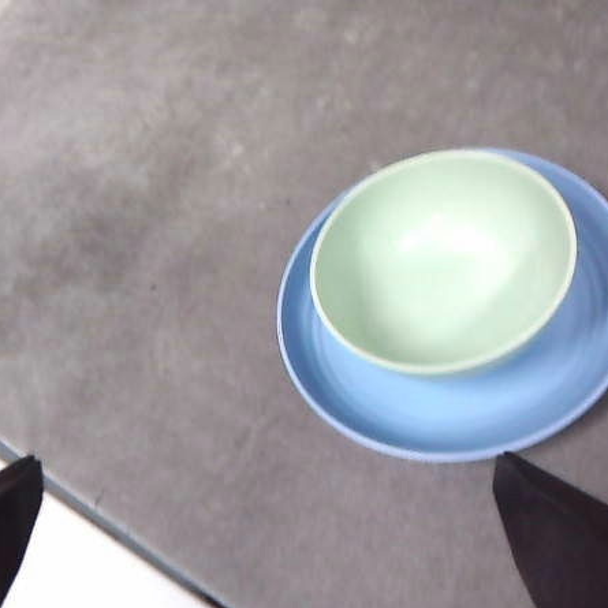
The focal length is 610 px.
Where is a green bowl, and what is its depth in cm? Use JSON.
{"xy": [443, 258], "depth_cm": 39.3}
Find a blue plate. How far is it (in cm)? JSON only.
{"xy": [482, 413], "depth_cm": 33.6}
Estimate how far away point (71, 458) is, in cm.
43.1
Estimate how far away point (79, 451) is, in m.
0.431
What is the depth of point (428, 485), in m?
0.334
